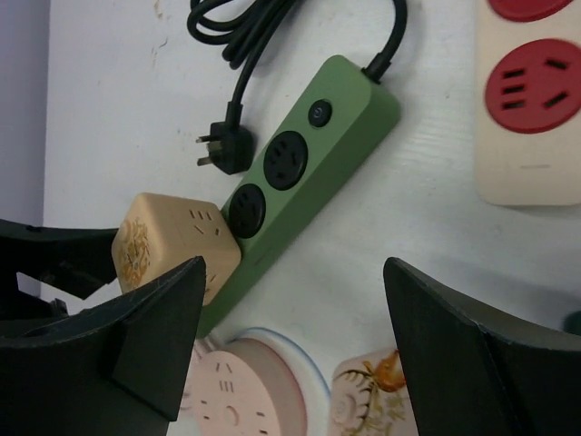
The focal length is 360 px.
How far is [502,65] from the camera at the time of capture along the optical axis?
14.7 centimetres

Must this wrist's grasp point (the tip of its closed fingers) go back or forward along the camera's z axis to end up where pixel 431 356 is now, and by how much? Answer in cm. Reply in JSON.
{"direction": "back", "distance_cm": 5.3}

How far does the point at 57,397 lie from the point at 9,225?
0.204 metres

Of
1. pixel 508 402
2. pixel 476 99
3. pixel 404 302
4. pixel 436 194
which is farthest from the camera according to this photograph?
pixel 436 194

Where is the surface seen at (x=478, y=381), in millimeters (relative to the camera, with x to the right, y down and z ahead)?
(37, 32, 71)

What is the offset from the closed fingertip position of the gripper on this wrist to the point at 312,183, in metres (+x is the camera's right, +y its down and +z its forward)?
(0.010, -0.041, 0.057)

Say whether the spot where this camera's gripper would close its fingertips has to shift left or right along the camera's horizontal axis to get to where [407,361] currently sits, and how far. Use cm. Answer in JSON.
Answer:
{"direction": "right", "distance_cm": 3.8}

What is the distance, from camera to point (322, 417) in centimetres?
25.2

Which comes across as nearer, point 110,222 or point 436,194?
point 436,194

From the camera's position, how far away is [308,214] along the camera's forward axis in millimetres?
228

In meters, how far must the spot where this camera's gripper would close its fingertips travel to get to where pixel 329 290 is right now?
0.100

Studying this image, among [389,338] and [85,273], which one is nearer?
[389,338]

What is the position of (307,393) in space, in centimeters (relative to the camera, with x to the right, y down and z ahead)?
(0.7, 12.4, 26.0)

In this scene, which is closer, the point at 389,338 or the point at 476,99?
the point at 476,99

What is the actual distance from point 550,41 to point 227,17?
239 mm

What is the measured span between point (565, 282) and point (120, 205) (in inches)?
16.68

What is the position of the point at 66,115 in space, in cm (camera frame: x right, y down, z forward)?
(-33.1, -15.4, 50.5)

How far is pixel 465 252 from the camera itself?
0.188m

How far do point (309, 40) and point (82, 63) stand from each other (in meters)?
0.378

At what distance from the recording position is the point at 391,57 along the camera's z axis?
7.44 inches

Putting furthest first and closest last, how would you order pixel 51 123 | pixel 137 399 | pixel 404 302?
pixel 51 123 → pixel 404 302 → pixel 137 399

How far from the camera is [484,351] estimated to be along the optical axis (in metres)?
0.069

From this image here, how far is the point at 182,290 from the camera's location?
120mm

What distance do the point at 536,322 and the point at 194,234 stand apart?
18.5 cm

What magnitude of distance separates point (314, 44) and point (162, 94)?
184 millimetres

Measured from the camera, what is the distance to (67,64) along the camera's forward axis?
0.493 meters

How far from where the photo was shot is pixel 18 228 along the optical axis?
0.214m
